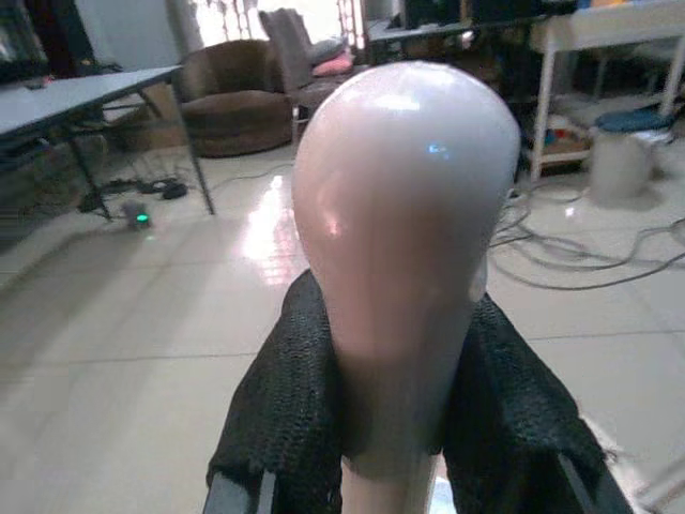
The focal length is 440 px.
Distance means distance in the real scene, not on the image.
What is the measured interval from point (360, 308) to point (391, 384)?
1.3 centimetres

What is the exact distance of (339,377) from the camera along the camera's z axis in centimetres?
6.7

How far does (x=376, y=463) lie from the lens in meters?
0.078

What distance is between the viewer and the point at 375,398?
6.4cm

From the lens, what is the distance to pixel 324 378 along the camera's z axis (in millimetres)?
65

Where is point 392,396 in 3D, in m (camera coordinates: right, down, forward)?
(0.007, 0.021, 0.065)

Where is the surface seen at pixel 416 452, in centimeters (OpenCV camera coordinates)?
(1.3, 3.6, 7.9)

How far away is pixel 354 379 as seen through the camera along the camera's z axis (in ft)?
0.212

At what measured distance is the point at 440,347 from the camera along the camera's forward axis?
6.2 centimetres

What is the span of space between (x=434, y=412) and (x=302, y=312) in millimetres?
28

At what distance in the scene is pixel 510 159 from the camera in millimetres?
68

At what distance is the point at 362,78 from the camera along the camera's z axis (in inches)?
2.75

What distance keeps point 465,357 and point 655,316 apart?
1.235m

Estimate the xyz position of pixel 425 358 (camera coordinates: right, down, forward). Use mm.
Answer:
(11, 14, 61)

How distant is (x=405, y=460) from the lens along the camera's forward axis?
3.14 inches

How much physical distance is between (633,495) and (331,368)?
0.897m
